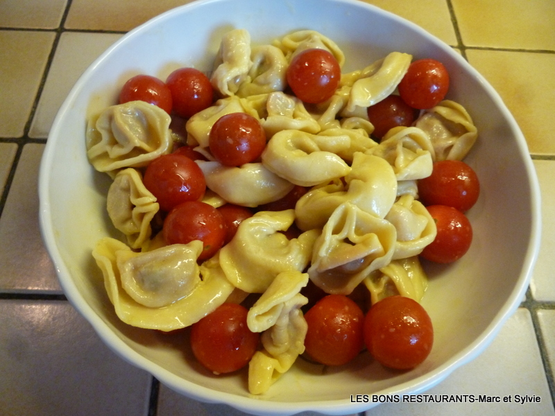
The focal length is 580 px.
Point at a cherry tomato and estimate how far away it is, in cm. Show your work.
Location: (398, 332)
Edges: (382, 299), (414, 366)
Apparent size = sqrt((414 - 382)**2 + (366 - 299)**2) = 74 px
True size ~ 2.9 cm
Distance = focal length * true size / apparent size = 580 * 2.9 / 74 = 22.7 cm
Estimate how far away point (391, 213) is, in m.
0.25
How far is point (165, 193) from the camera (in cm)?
25.6
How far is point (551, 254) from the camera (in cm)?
30.2
